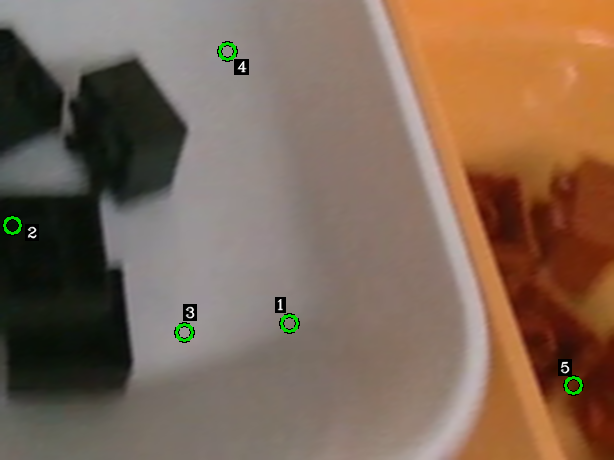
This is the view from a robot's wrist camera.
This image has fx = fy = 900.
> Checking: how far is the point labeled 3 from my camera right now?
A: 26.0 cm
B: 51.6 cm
A
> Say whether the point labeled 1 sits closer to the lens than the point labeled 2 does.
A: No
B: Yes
A
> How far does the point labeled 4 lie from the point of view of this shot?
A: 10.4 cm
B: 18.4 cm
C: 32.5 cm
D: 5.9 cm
C
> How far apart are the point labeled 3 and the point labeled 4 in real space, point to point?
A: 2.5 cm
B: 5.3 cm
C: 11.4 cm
C
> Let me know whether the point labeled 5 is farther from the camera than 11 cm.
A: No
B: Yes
B
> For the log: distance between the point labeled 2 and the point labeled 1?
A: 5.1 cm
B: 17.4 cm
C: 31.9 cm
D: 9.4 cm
D
